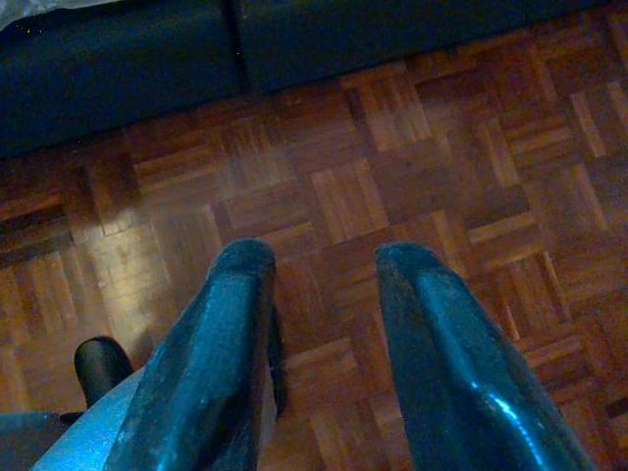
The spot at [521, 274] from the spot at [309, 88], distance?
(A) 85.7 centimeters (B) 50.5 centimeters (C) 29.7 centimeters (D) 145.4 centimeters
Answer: B
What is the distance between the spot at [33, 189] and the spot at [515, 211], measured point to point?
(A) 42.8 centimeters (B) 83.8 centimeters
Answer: B
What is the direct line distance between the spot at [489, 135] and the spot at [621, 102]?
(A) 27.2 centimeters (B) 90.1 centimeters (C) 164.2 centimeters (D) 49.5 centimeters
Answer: A
